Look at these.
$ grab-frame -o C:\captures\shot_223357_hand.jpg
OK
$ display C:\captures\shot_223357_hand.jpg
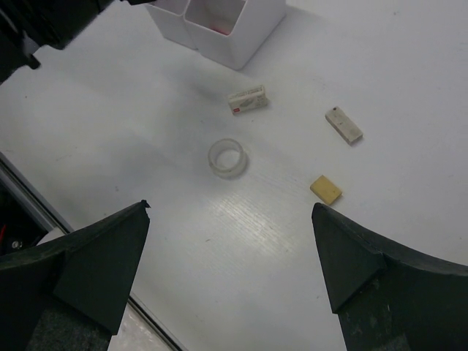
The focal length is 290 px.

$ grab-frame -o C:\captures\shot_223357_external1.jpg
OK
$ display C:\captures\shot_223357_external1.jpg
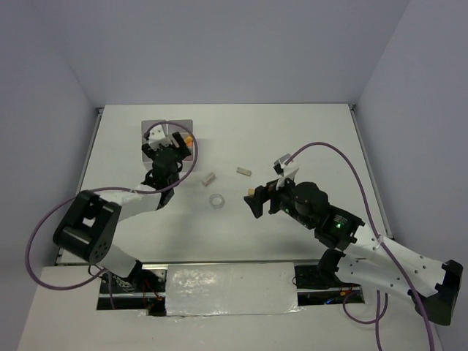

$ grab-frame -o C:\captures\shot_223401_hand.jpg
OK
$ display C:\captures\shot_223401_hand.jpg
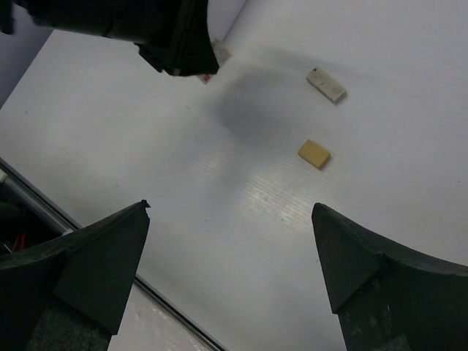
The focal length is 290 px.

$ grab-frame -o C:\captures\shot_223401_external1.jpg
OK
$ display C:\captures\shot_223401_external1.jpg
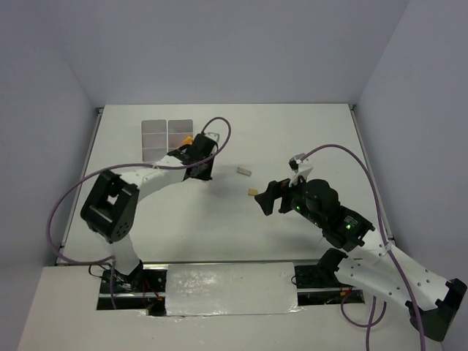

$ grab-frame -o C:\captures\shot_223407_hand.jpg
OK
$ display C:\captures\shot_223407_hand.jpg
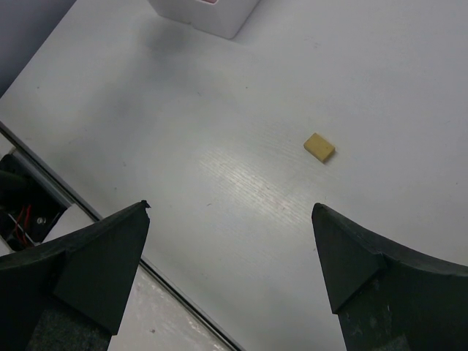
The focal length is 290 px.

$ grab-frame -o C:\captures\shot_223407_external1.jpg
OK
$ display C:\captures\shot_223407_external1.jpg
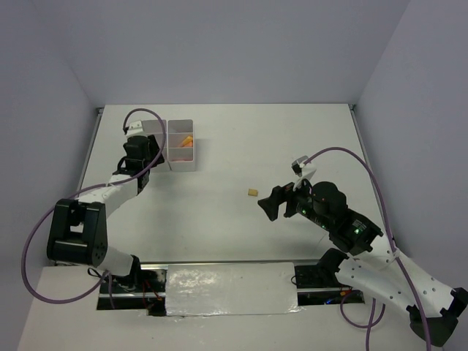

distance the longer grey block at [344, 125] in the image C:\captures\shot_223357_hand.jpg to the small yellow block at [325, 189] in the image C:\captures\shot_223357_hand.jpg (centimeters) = 9.2
